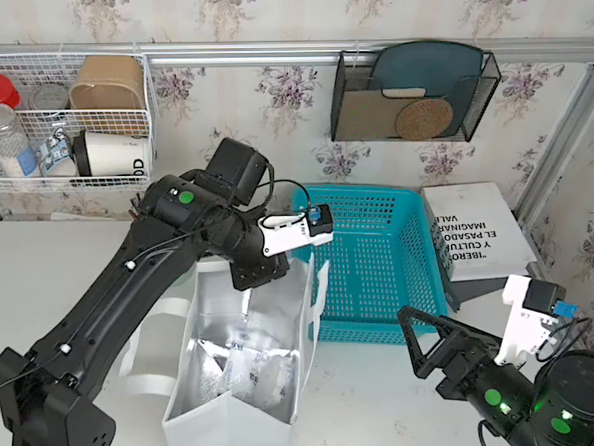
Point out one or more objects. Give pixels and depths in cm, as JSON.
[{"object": "teal plate in organizer", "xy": [433, 70], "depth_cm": 94.5}, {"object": "round cork coaster", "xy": [417, 119], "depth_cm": 99.3}, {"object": "clear plastic bottle", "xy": [5, 143], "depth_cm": 93.3}]
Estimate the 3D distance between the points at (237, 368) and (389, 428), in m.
0.269
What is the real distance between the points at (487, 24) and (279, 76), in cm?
36.6
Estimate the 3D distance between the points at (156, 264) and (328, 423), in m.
0.517
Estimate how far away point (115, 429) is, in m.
0.564
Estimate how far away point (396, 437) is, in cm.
91.2
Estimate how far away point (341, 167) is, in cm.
119.3
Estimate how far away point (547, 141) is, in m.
1.134
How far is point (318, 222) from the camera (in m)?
0.680
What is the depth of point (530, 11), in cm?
94.0
